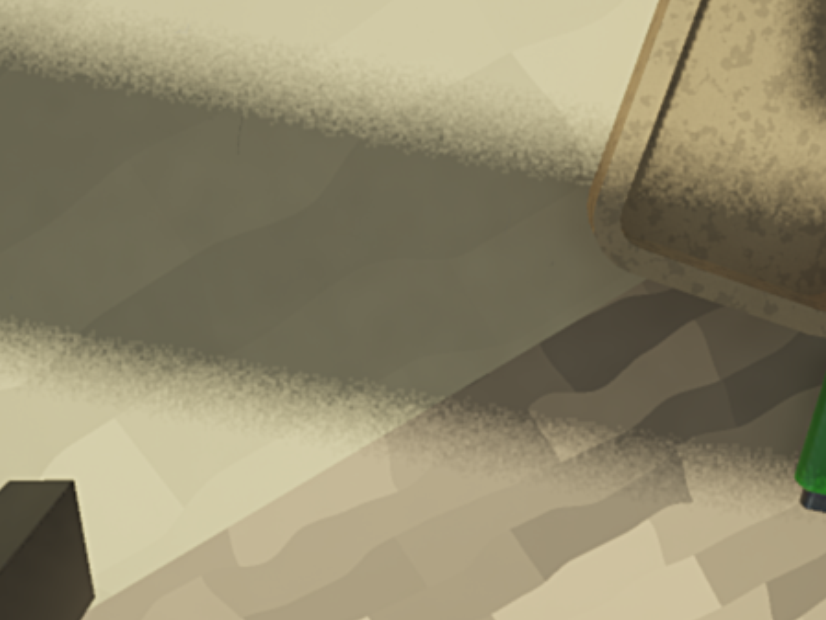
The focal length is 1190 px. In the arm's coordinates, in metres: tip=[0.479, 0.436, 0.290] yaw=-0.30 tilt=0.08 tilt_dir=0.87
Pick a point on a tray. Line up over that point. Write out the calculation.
Tray: at (795, 116)
Spot straight below the gripper: (514, 218)
Gap right in the image ~ 0.072 m
Gap up in the image ~ 0.025 m
Image right, in the arm's axes = (cos(yaw), sin(yaw)) = (cos(-0.30), sin(-0.30)) = (0.955, -0.296)
Image up, in the arm's axes = (-sin(yaw), cos(yaw)) = (0.296, 0.955)
Move = gap right * image right + gap up * image up = 0.072 * (0.955, -0.296) + 0.025 * (0.296, 0.955) = (0.076, 0.003) m
New position = tip + move = (0.479, 0.436) + (0.076, 0.003) = (0.555, 0.439) m
Distance to move = sqrt(0.076**2 + 0.003**2) = 0.076 m
Already lined up (within 0.02 m)? 0.076 >= 0.02, so no
